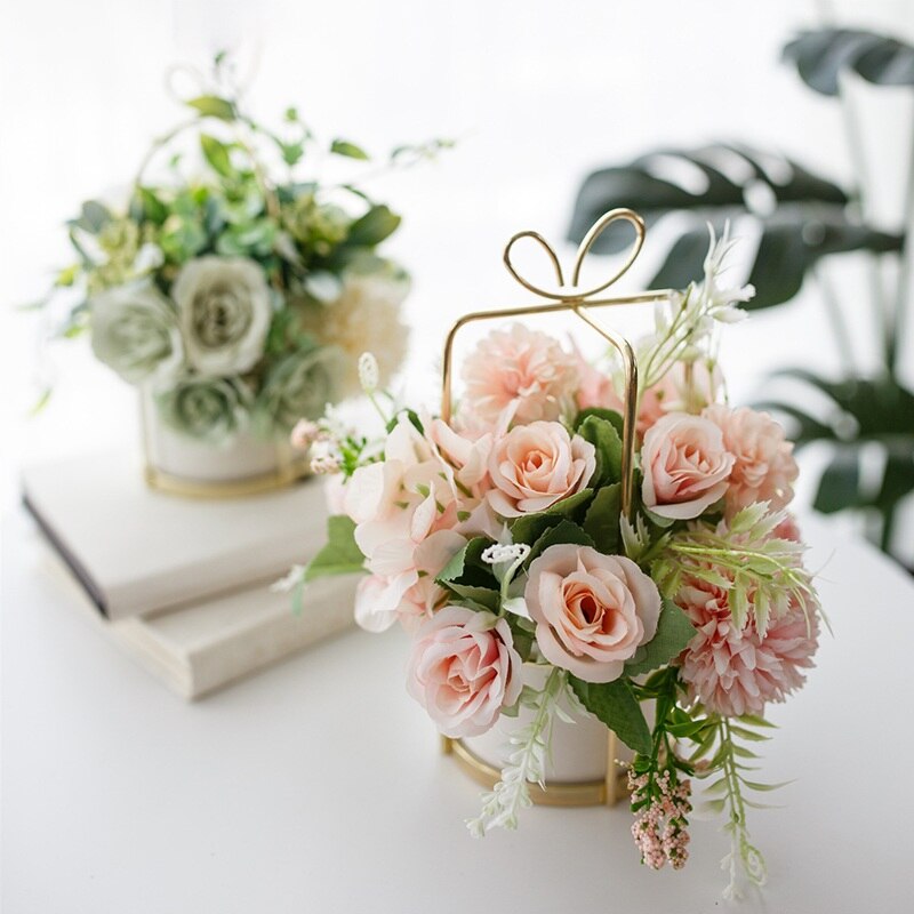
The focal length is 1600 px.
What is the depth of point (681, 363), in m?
0.70
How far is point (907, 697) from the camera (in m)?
0.76
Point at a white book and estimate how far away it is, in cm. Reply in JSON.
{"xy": [226, 631], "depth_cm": 78.4}
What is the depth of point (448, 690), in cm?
63.0
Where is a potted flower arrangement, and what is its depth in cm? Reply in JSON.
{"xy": [586, 569], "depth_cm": 62.7}
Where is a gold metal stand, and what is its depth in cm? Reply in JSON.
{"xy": [628, 360], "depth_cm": 63.6}
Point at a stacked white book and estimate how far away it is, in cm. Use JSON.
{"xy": [187, 568], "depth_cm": 81.1}
